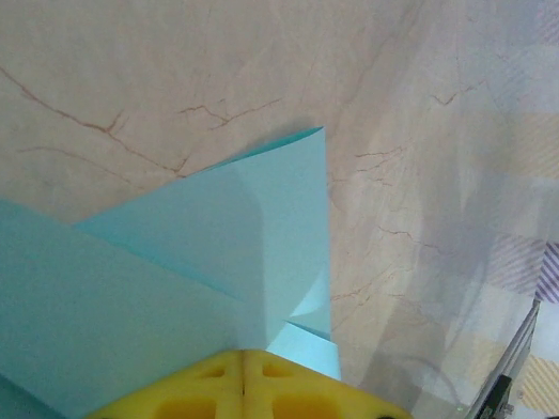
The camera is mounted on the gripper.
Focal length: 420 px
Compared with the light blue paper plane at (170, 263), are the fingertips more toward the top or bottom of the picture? Bottom.
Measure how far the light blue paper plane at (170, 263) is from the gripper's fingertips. ~35 millimeters.
